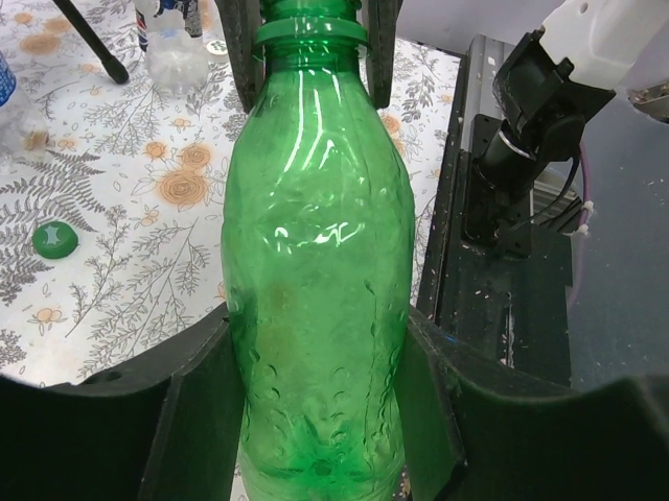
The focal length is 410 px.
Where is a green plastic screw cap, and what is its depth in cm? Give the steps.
Position in the image: (54, 239)
Opposite edges: (49, 222), (61, 258)
Size in pixels = sqrt((61 - 49)^2 + (258 - 222)^2) = 38 px
Physical size: about 3.0 cm
Depth = focal length * physical size / size in pixels = 410 * 3.0 / 38 = 32.4 cm
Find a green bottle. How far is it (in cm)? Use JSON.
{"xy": [317, 242], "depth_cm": 9.6}
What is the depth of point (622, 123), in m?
0.563
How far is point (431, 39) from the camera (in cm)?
63.0
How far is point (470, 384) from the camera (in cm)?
6.9
